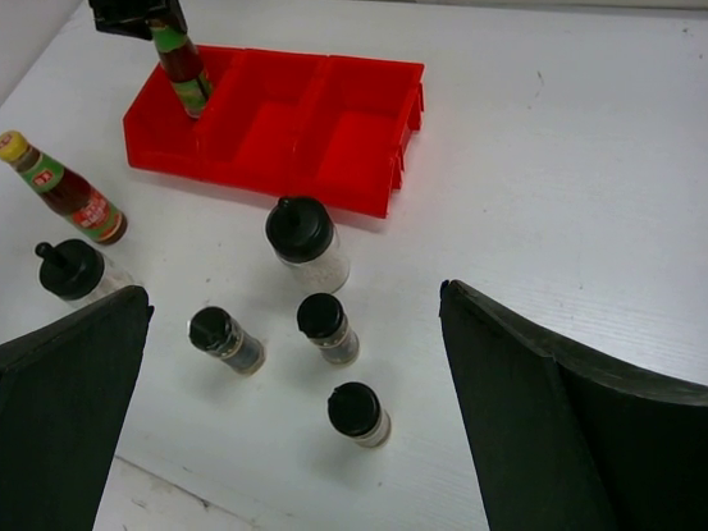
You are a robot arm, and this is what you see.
How far from the tips of my gripper is the white black-lidded jar at (x=301, y=230) (metres)? Answer in a sentence. -> The straight-line distance between the gripper tips and the white black-lidded jar at (x=301, y=230) is 0.315 m.
